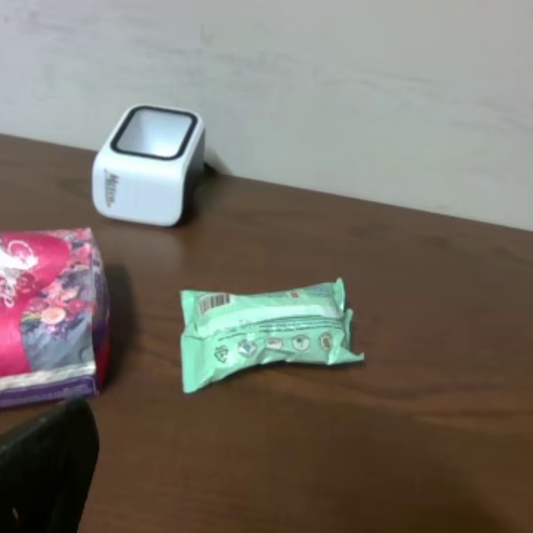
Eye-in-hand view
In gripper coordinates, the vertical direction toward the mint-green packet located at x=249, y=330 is down.
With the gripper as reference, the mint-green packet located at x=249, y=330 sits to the left.
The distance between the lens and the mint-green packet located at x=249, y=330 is 12.6 in.
